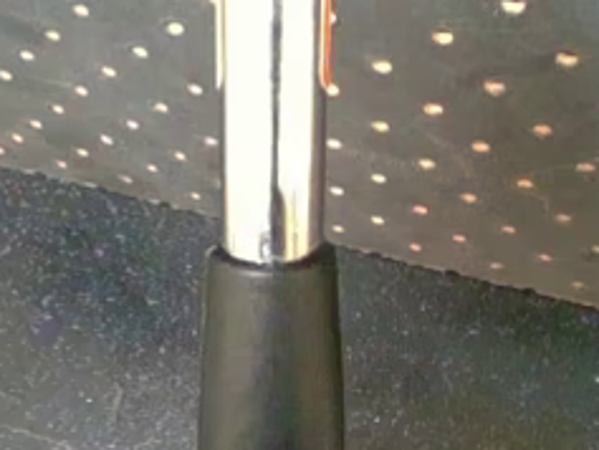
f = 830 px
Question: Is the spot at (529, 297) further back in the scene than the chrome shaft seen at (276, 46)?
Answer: yes

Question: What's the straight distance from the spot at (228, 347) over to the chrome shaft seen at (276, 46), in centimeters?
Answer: 2.9 cm or so.

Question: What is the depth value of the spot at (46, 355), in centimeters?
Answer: Looks like 28.6 cm.

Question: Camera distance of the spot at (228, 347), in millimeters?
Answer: Approximately 81 mm.

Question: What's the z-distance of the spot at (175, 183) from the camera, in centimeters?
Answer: About 28.5 cm from the camera.

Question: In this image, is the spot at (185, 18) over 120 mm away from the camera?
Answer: yes

